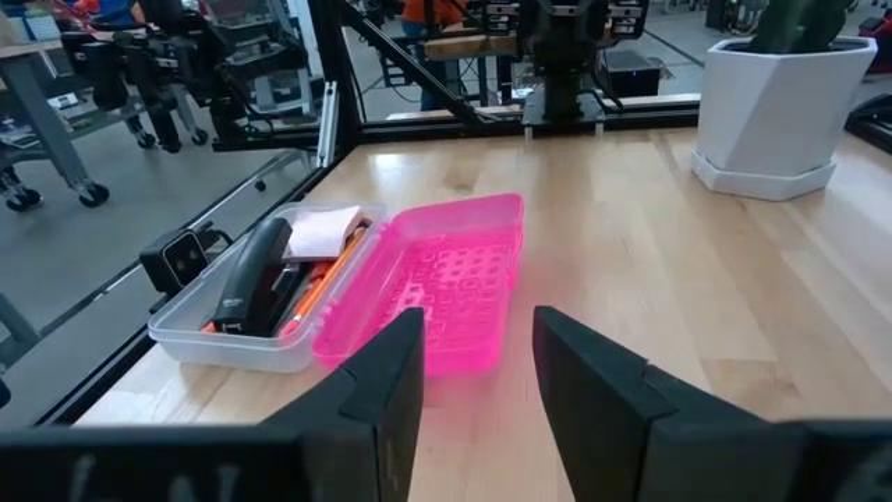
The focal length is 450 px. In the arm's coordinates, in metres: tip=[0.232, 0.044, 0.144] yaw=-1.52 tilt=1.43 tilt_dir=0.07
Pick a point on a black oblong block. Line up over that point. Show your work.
Black oblong block: pixel (258, 279)
Where the gripper would land: below the image
Error right in the image ~ -0.179 m
Error up in the image ~ 0.222 m
Image right, in the arm's axes = (cos(yaw), sin(yaw)) = (cos(-1.52), sin(-1.52)) = (0.051, -0.999)
Image up, in the arm's axes = (-sin(yaw), cos(yaw)) = (0.999, 0.051)
Move = error right * image right + error up * image up = -0.179 * (0.051, -0.999) + 0.222 * (0.999, 0.051) = (0.213, 0.190) m
New position = tip + move = (0.232, 0.044) + (0.213, 0.190) = (0.445, 0.234) m
Length of the move = sqrt(0.213**2 + 0.190**2) = 0.285 m
Lined up before the move (within 0.02 m)? 0.285 >= 0.02, so no
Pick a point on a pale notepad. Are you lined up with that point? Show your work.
Pale notepad: pixel (324, 227)
Where the gripper would land: below the image
Error right in the image ~ -0.152 m
Error up in the image ~ 0.324 m
Image right, in the arm's axes = (cos(yaw), sin(yaw)) = (cos(-1.52), sin(-1.52)) = (0.051, -0.999)
Image up, in the arm's axes = (-sin(yaw), cos(yaw)) = (0.999, 0.051)
Move = error right * image right + error up * image up = -0.152 * (0.051, -0.999) + 0.324 * (0.999, 0.051) = (0.316, 0.168) m
New position = tip + move = (0.232, 0.044) + (0.316, 0.168) = (0.548, 0.212) m
Length of the move = sqrt(0.316**2 + 0.168**2) = 0.358 m
Lined up (within 0.02 m)? 0.358 >= 0.02, so no
